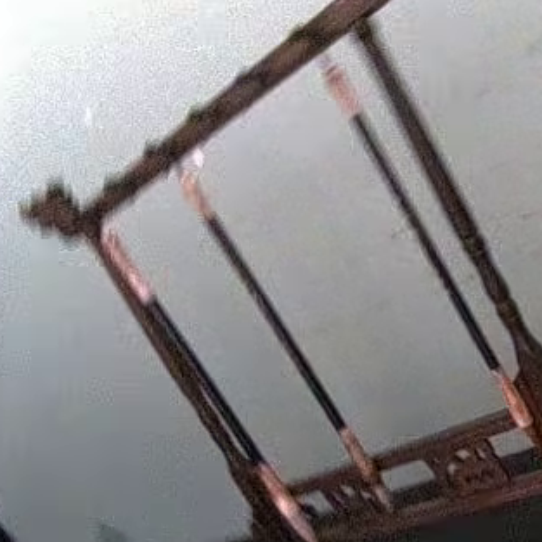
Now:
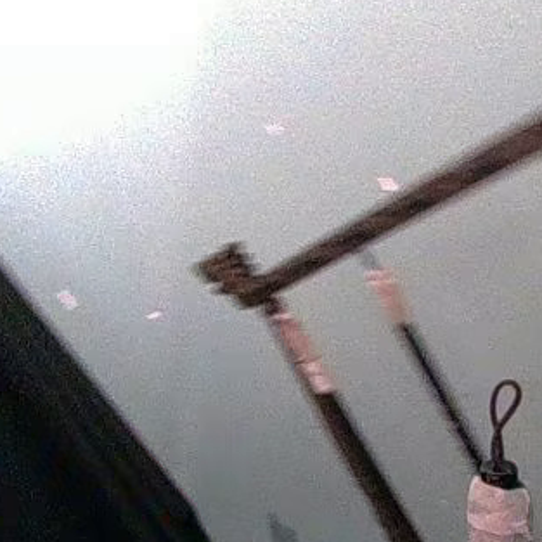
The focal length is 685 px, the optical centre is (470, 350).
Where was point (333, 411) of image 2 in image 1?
[158, 318]
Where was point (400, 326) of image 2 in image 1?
[206, 218]
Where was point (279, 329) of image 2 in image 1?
[105, 252]
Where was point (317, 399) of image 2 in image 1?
[144, 310]
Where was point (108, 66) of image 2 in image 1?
out of view
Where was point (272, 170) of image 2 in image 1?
[85, 151]
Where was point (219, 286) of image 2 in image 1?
[47, 224]
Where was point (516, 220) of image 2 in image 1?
[308, 174]
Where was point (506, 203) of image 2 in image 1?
[298, 160]
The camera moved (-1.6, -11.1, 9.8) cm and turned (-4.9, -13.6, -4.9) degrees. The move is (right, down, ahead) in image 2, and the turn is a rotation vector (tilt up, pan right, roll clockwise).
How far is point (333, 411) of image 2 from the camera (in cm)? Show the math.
Same point in image 1: (158, 318)
Lens distortion: small
Corrected for the turn = (158, 318) rotated by (4.9, 13.6, 4.9) degrees = (342, 245)
Parallax in y = 245 - 411 = -166 px
Pixels from centre = 245 - 350 = -105 px
Depth = (focal length × move down - pixels from centre × move ahead) / parallax = (685 × (-11.1) - (-105) × 9.8) / (-166) = (-7603.5 - (-1029)) / (-166) = -6574.5 / (-166) = 39.6 cm
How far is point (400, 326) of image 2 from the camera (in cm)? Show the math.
Same point in image 1: (206, 218)
Lens distortion: small
Corrected for the turn = (206, 218) rotated by (4.9, 13.6, 4.9) degrees = (390, 151)
Parallax in y = 151 - 326 = -175 px
Pixels from centre = 151 - 350 = -199 px
Depth = (focal length × move down - pixels from centre × move ahead) / parallax = (685 × (-11.1) - (-199) × 9.8) / (-175) = (-7603.5 - (-1950.2)) / (-175) = -5653.3 / (-175) = 32.3 cm
